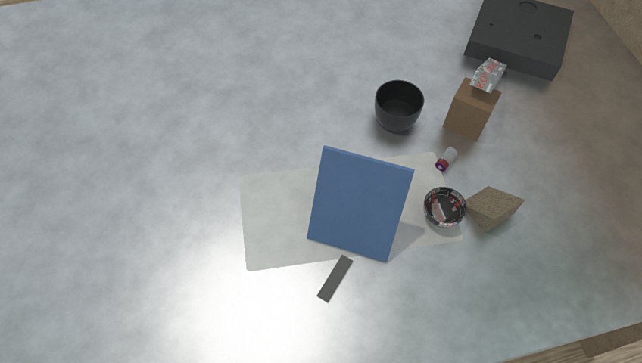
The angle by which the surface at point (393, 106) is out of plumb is 90°.
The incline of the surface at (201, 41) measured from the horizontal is 0°.
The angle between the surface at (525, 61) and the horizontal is 90°.
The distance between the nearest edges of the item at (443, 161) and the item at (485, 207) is 7 cm.
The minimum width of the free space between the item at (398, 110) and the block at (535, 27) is 21 cm.
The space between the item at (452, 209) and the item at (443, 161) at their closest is 6 cm.
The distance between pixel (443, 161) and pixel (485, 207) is 13 cm.
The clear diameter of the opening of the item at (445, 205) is 8 cm.
